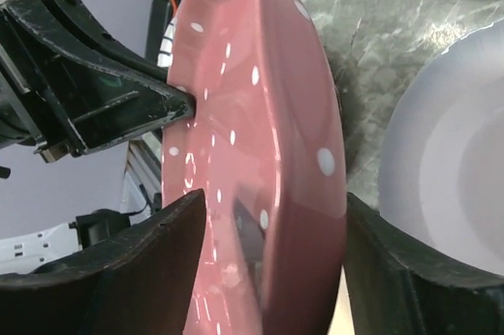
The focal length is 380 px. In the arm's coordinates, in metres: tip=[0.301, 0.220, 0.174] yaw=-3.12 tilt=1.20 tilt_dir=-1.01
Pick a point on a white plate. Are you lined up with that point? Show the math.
White plate: pixel (484, 166)
Spot straight below the gripper: (270, 199)
Error right in the picture ~ 0.008 m
Error up in the picture ~ 0.015 m
Picture right, in the arm's axes = (cos(yaw), sin(yaw)) = (cos(-3.12), sin(-3.12)) = (-1.000, -0.022)
Picture up, in the arm's axes = (-sin(yaw), cos(yaw)) = (0.022, -1.000)
Move = error right * picture right + error up * picture up = 0.008 * (-1.000, -0.022) + 0.015 * (0.022, -1.000) = (-0.008, -0.015) m
New position = tip + move = (0.301, 0.220) + (-0.008, -0.015) = (0.293, 0.205) m
Distance to move = sqrt((-0.008)**2 + (-0.015)**2) = 0.017 m
Lined up (within 0.02 m)? 0.017 < 0.02, so yes
